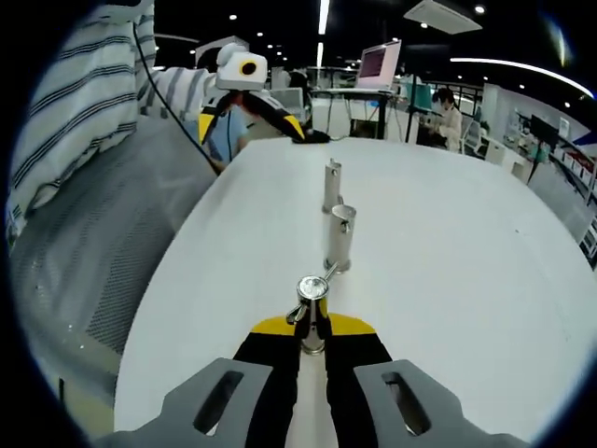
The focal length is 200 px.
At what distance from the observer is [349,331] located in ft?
0.28

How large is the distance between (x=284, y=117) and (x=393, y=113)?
191.9cm

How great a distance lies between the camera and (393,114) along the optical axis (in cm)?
163.6

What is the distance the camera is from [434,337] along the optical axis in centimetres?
12.4

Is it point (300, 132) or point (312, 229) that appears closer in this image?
point (312, 229)

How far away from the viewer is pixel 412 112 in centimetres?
143.7

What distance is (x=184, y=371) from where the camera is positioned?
4.01 inches

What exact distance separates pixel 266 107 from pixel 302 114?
96.98 inches

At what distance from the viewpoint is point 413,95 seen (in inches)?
51.89

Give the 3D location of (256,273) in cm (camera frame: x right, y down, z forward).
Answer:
(-5.1, 4.4, 18.4)

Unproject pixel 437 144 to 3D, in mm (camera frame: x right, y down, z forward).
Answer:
(1480, -963, 1780)

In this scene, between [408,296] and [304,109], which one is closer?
[408,296]

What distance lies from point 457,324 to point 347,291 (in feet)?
0.38

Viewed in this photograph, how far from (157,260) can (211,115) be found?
205mm

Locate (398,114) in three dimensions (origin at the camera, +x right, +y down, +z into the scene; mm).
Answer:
(918, -1152, 1619)

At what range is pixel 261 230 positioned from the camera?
234 millimetres

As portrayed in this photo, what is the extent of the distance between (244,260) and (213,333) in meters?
0.08

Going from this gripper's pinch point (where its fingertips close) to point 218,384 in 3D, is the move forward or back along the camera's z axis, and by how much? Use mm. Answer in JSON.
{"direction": "back", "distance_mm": 81}

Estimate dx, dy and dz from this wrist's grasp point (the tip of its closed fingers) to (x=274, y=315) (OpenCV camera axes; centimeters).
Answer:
(-3.1, 1.0, 2.5)

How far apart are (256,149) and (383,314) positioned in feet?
1.61

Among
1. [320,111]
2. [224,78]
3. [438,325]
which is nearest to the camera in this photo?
[438,325]

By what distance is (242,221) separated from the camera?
247mm

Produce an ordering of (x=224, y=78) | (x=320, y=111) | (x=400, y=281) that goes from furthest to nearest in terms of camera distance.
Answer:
(x=320, y=111) > (x=224, y=78) > (x=400, y=281)

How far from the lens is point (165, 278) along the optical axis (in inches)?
6.74

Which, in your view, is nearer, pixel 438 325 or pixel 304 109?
pixel 438 325

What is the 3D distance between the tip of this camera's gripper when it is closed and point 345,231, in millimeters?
67

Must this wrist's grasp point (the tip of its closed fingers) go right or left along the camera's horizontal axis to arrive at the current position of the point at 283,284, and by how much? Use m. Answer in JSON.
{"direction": "left", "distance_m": 0.027}
